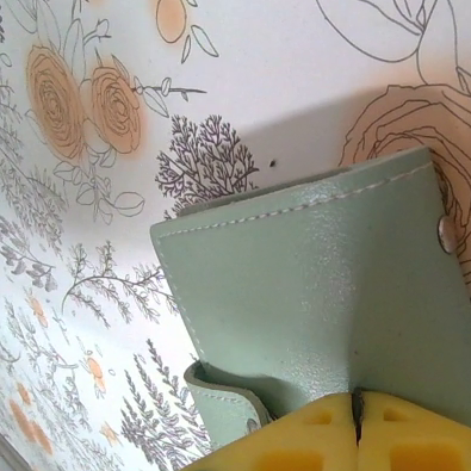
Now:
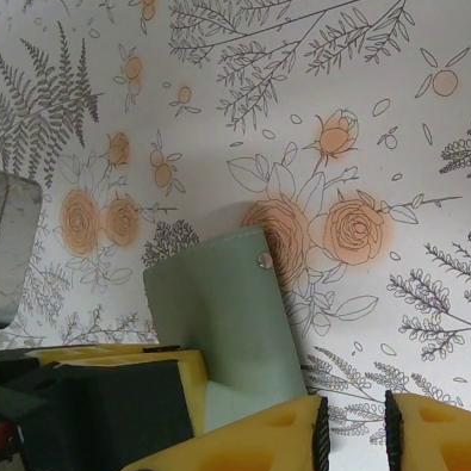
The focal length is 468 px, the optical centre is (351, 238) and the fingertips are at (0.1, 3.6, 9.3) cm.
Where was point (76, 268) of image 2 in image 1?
[68, 180]
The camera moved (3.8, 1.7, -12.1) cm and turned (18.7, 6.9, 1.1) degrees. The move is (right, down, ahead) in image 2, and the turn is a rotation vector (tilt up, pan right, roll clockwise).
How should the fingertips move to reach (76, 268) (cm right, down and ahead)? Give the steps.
Match in image 1: (68, 180)
Lens distortion: small
Without the rotation = (68, 180) rotated by (-18.7, -6.9, -1.1) degrees = (-21, 343)
Disparity in x = -21 − 76 = -97 px
Pixels from centre = -21 − 351 = -372 px
Depth = (focal length × move right − pixels from centre × move ahead) ÷ disparity = (468 × 3.8 − (-372) × (-12.1)) ÷ (-97) = (1778.4 − 4501.2) ÷ (-97) = -2722.8 ÷ (-97) = 28.1 cm
Right of the camera ≈ -16.8 cm
Down from the camera ≈ 1.9 cm
From the fingertips = (right, down, depth) − fingertips = (-16.8, 1.9, 28.1) − (0.1, 3.6, 9.3) = (-16.9, -1.7, 18.8) cm
Would closing now pinch that exact spot? no
